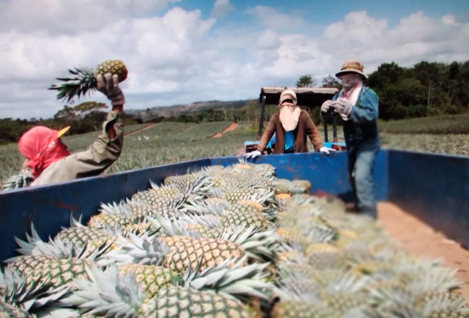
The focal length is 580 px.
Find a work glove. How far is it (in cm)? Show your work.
Location: (110, 88)
Edge pixels: (100, 74), (122, 104)
Size in pixels = √((122 − 100)² + (104 − 74)²) = 37 px
Actual size ≈ 18.1 cm
Distance = focal length × actual size / size in pixels = 580 × 18.1 / 37 = 283.7 cm
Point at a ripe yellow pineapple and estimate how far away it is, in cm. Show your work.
Location: (88, 79)
Edge pixels: (48, 88), (124, 65)
Size in pixels = √((124 − 48)² + (88 − 65)²) = 79 px
Actual size ≈ 33.9 cm
Distance = focal length × actual size / size in pixels = 580 × 33.9 / 79 = 248.9 cm
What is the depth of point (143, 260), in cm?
217.0
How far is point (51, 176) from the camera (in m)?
3.317
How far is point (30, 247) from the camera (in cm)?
250.7
